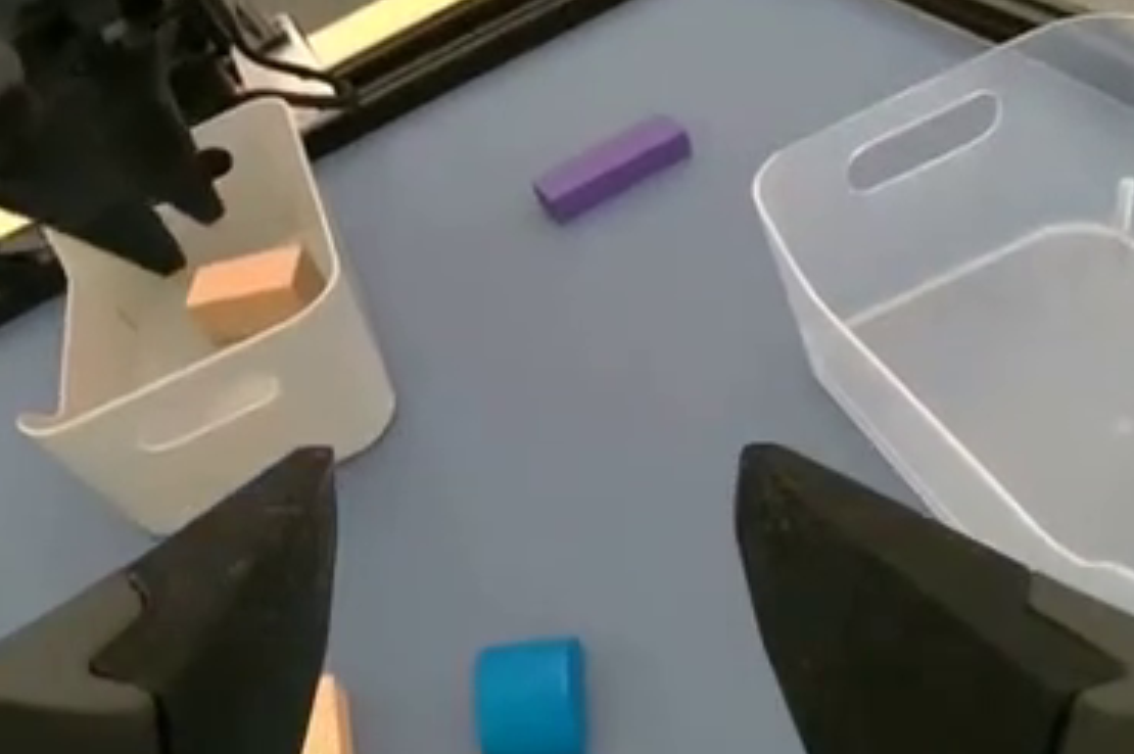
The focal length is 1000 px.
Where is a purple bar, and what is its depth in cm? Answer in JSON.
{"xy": [611, 170], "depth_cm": 46.9}
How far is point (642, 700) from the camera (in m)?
0.296
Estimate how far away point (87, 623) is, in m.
0.065
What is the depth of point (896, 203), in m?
0.344
